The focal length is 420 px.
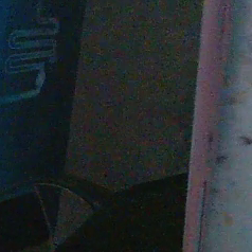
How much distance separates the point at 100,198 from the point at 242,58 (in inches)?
1.55

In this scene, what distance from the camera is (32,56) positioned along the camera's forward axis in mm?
92

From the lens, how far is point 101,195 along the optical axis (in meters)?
0.089

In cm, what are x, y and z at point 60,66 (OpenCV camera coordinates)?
(-1.4, -1.3, 9.0)

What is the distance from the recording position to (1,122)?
0.313 feet

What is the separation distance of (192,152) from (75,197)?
3.1 cm

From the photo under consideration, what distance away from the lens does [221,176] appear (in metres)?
0.085

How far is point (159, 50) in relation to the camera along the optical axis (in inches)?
3.20

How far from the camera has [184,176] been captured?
0.082 metres

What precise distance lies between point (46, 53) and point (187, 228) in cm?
4.7

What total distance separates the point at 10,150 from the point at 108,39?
35 mm

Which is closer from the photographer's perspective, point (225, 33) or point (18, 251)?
point (225, 33)

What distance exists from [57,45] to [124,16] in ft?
0.054

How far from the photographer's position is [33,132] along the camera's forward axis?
95mm

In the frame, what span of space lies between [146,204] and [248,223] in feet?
0.064

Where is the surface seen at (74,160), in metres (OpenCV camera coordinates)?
(-0.012, 0.008, 0.092)

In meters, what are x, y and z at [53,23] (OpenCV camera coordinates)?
(-0.016, -0.022, 0.090)

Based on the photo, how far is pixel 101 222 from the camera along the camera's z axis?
8.9cm

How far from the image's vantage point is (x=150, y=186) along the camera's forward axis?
0.084 metres
